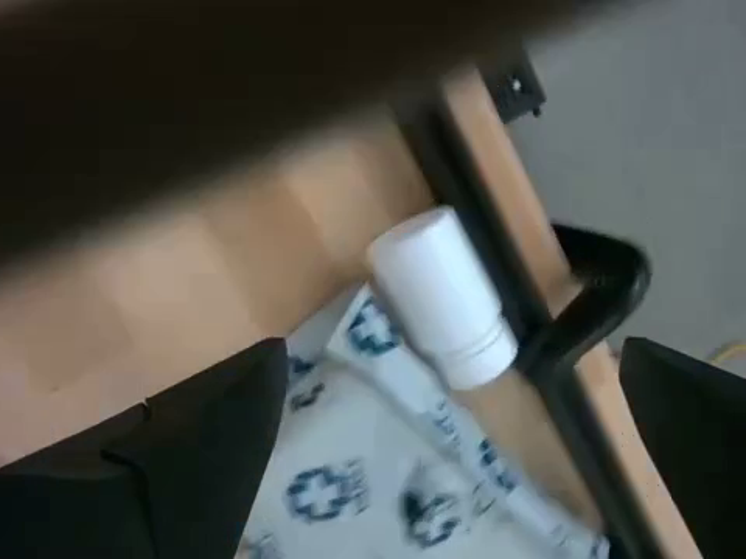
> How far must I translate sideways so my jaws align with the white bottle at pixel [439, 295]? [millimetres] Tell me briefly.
Should be 4 millimetres to the left.
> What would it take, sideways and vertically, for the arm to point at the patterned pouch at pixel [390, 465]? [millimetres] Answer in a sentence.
I'd say 22 millimetres to the left and 71 millimetres down.
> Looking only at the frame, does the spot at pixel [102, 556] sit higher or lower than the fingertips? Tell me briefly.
In the frame, the spot at pixel [102, 556] appears lower than the fingertips.
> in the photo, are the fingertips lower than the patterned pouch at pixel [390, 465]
No.
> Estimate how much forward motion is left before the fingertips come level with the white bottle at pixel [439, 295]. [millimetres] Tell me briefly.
70 millimetres forward.
